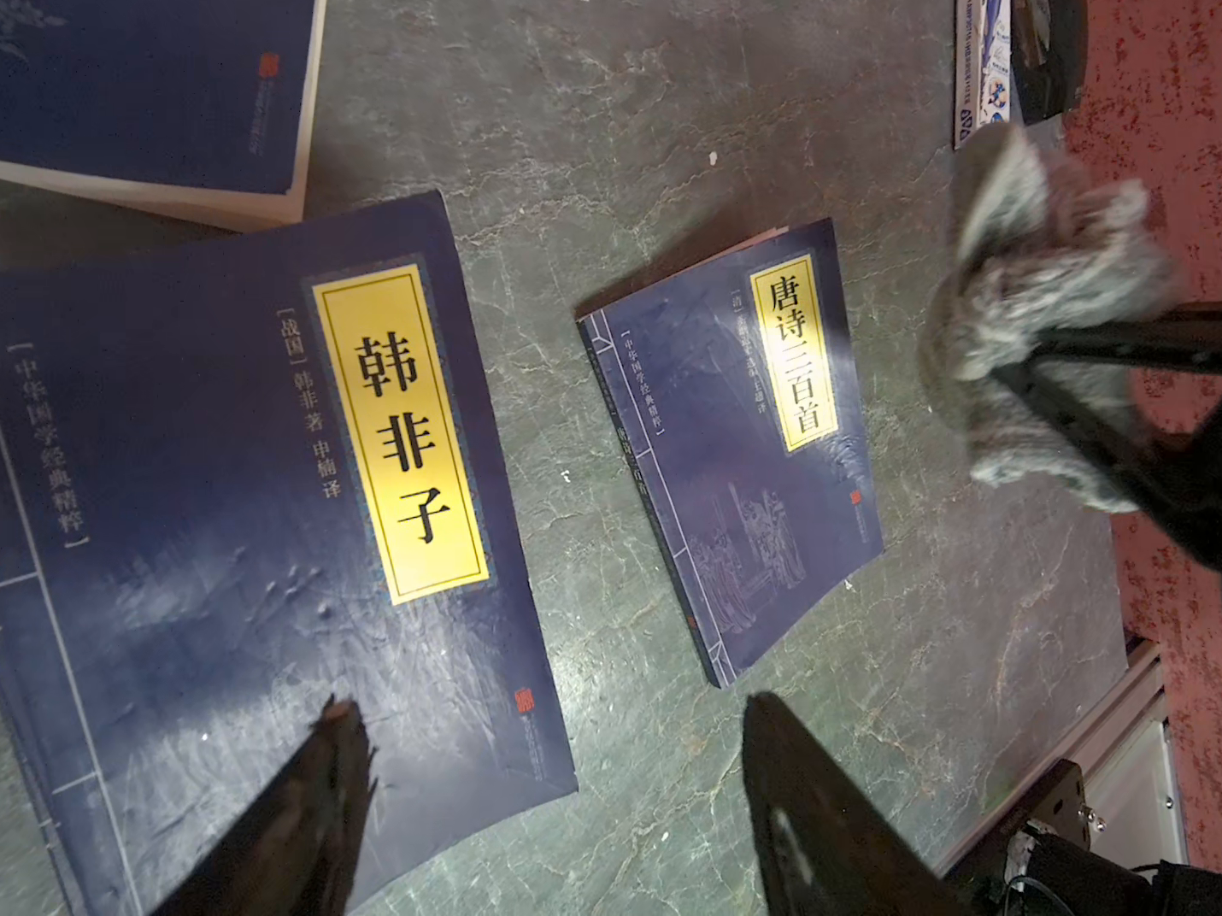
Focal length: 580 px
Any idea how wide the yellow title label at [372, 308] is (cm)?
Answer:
Something like 2.9 centimeters.
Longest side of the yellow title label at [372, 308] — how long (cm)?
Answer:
Probably 8.9 centimeters.
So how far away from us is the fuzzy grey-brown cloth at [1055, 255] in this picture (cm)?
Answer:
About 17.2 centimeters.
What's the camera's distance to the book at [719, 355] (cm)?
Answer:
Around 28.8 centimeters.
